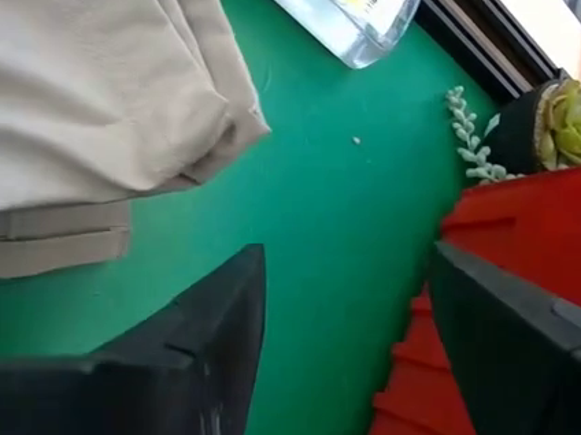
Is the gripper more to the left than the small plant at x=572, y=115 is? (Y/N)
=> Y
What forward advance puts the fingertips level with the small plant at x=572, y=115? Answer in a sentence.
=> The along-axis distance from the fingertips to the small plant at x=572, y=115 works out to 8.5 inches.
